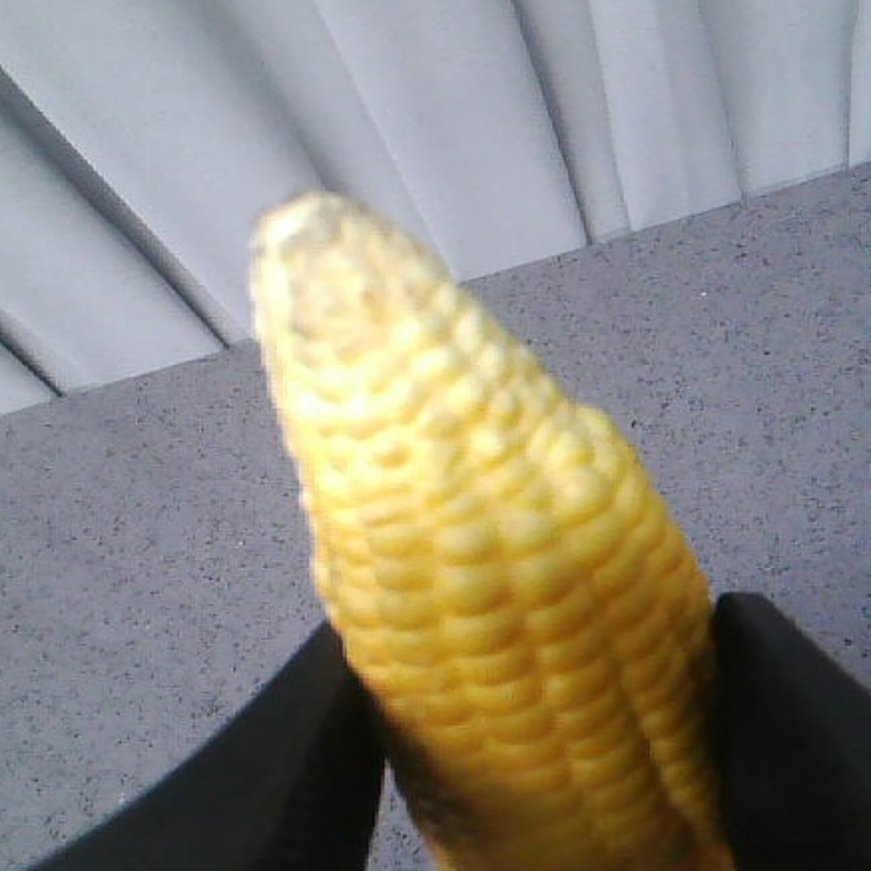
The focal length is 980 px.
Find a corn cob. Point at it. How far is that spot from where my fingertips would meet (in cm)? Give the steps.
Where the fingertips would meet: at (542, 663), depth ≈ 12.0 cm
Corn cob: at (509, 579), depth ≈ 9.3 cm
Ahead = object depth - fingertip depth = 9.3 - 12.0 = -2.7 cm
Right of the fingertips ≈ -0.3 cm
Down from the fingertips ≈ -1.5 cm
Total distance = sqrt(ahead^2 + right^2 + down^2) = sqrt((-2.7)^2 + (-0.3)^2 + (-1.5)^2) = 3.1 cm
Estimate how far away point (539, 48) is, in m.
0.51
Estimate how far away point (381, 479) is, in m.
0.09
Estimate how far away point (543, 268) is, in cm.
61.0
